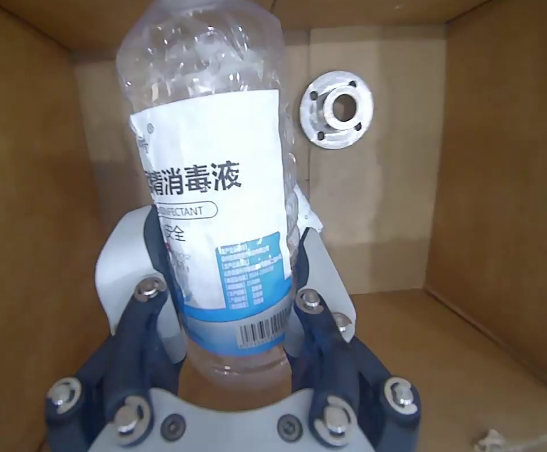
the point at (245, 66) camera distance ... 3.2 inches
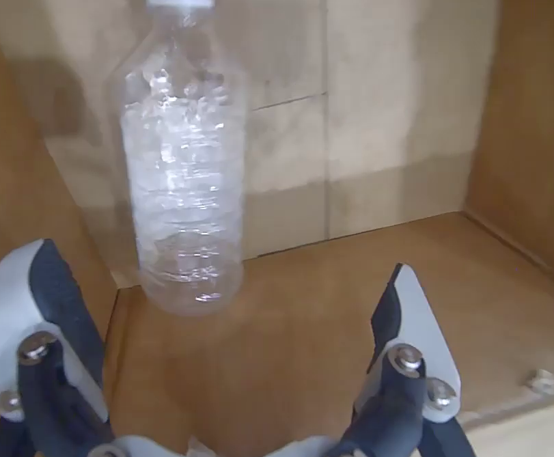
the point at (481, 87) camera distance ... 9.5 inches
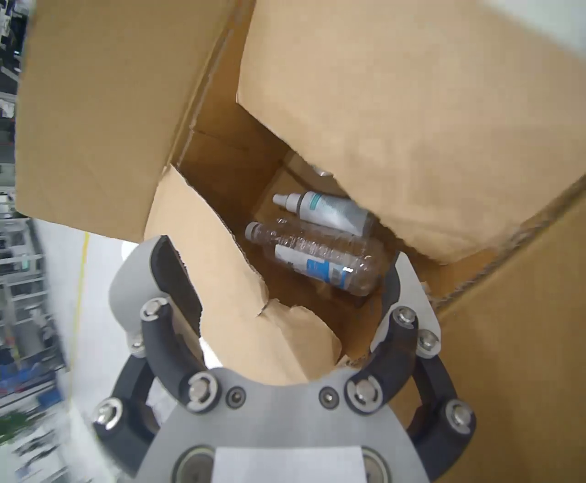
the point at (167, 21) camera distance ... 6.2 inches
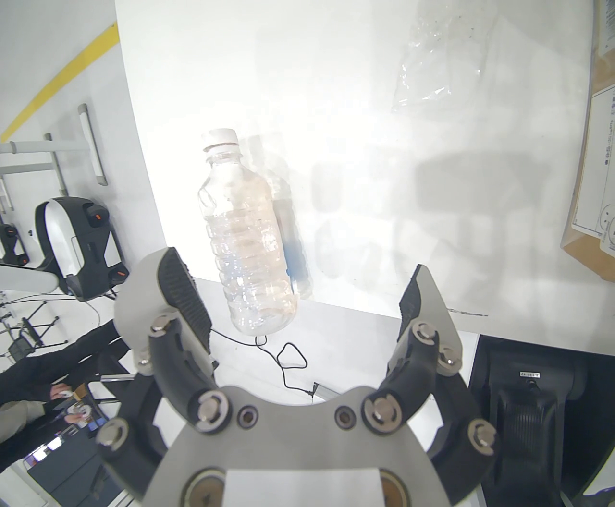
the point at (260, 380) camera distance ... 54.8 inches
